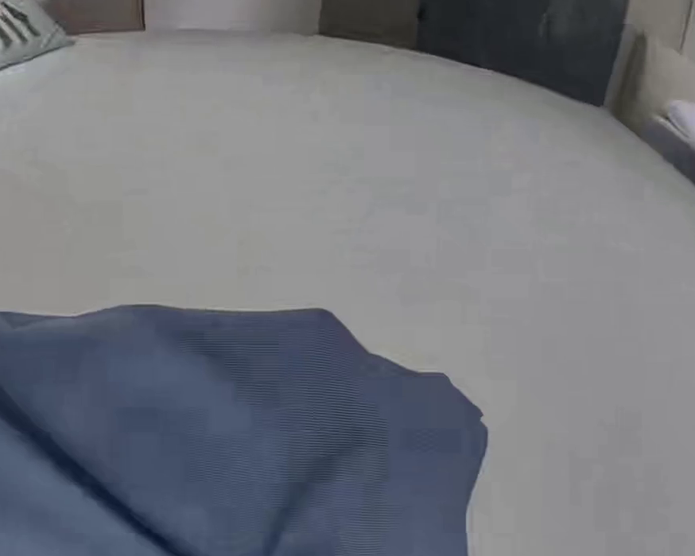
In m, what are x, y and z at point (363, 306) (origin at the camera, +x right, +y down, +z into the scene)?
(0.008, 0.013, 0.218)

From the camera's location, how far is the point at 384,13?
5.441 feet

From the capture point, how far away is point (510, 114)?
27.72 inches

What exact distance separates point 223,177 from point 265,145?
0.08m

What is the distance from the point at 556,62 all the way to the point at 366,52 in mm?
2155

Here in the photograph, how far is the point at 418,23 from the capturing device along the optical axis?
65.50 inches

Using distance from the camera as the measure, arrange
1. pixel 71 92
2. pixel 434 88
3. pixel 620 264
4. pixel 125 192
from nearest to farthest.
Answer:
pixel 125 192, pixel 620 264, pixel 71 92, pixel 434 88

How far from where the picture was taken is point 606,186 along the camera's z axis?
1.677 ft

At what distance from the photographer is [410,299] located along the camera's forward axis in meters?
0.23

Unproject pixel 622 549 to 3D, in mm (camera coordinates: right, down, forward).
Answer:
(123, 100, 146)

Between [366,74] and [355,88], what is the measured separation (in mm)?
139

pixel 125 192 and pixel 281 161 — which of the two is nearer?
pixel 125 192

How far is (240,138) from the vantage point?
0.39 meters

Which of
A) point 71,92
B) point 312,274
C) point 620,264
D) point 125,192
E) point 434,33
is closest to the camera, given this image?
point 312,274

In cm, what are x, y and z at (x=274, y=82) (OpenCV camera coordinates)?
(-8.5, -27.0, 58.9)

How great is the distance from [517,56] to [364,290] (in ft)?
9.42

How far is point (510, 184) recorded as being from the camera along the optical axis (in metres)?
0.41

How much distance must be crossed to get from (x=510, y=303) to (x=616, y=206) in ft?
1.02

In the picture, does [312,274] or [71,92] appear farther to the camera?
[71,92]

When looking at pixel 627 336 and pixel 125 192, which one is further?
pixel 125 192

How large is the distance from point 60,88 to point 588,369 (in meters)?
0.70

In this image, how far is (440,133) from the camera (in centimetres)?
49.8

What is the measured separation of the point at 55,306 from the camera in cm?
18.3
